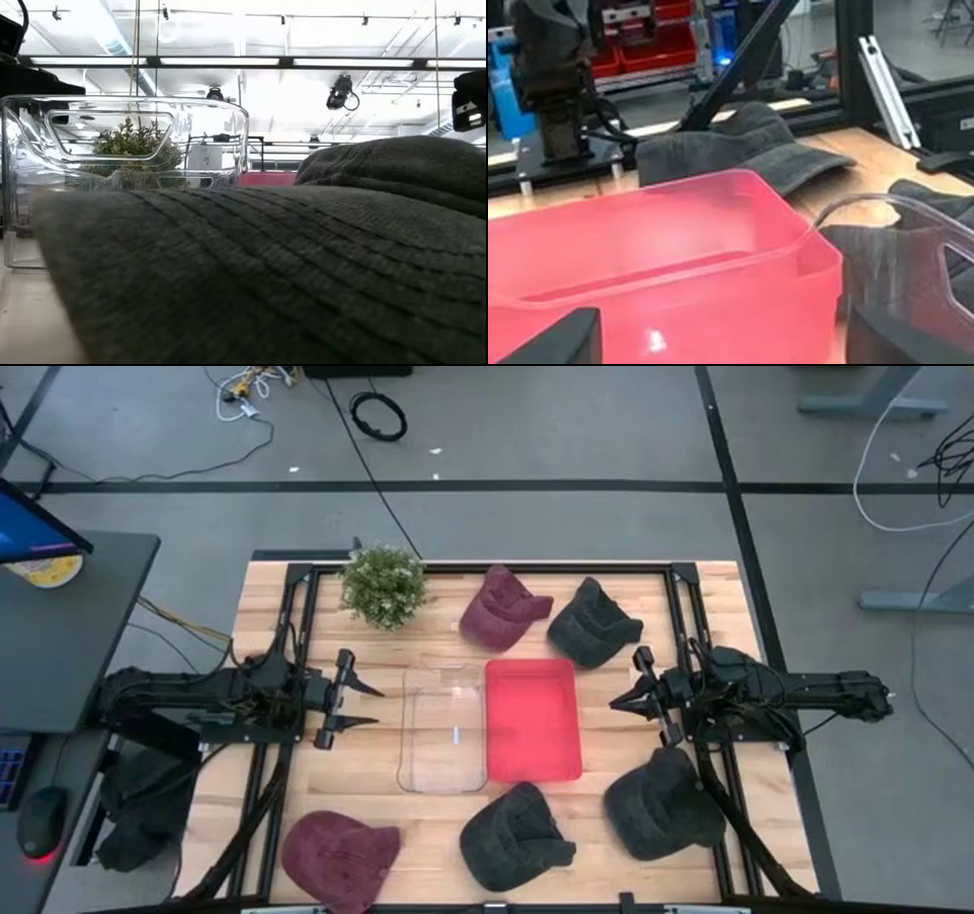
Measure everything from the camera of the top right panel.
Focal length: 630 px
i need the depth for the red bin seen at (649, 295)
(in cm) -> 32.8 cm.
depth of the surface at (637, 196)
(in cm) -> 48.3 cm.
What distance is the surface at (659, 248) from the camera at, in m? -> 0.498 m.
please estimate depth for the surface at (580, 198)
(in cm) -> 69.6 cm.
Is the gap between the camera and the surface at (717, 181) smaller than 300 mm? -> No.
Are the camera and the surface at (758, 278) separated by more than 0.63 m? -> No.
